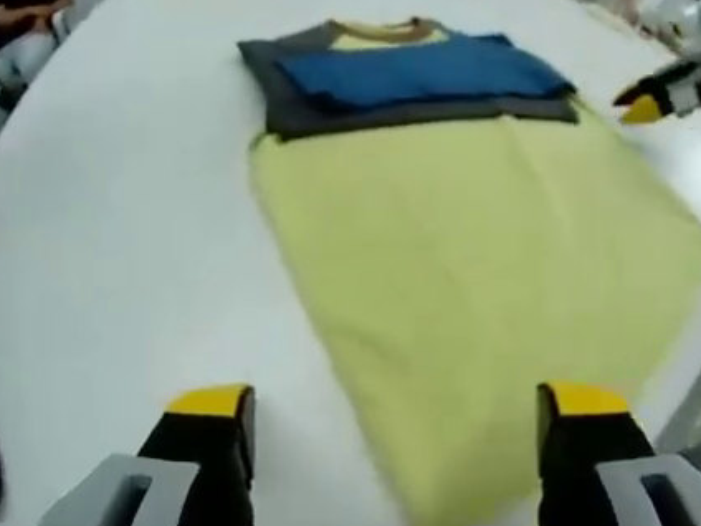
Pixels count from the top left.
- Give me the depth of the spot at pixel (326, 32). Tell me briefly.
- About 31.7cm.
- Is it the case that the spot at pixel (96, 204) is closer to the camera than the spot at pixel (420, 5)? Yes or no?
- Yes.
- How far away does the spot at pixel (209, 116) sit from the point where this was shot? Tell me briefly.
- Roughly 23.8cm from the viewpoint.
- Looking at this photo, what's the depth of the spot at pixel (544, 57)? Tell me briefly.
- Looks like 38.7cm.
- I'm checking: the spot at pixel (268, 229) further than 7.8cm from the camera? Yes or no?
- Yes.
